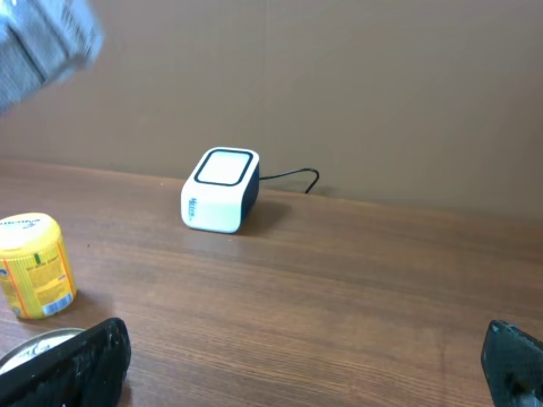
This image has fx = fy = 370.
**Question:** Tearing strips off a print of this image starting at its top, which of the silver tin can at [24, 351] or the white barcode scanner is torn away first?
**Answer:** the white barcode scanner

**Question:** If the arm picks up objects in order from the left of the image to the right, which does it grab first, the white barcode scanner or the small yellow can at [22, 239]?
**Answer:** the small yellow can

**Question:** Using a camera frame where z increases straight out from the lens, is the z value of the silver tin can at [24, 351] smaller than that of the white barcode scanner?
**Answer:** yes

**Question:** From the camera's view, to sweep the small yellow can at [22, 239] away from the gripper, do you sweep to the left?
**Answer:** yes

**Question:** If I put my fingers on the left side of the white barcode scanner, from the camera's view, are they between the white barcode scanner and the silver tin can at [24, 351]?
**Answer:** yes

